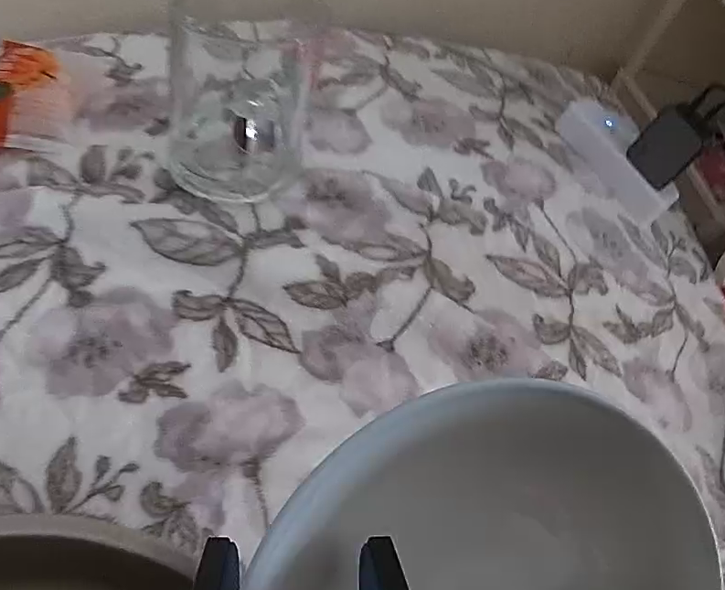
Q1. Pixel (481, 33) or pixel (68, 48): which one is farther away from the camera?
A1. pixel (481, 33)

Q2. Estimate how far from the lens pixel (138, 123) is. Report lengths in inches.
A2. 13.6

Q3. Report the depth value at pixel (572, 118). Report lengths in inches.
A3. 17.5

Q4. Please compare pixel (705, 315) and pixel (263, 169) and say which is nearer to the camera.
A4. pixel (263, 169)

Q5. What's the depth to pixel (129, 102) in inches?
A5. 14.0

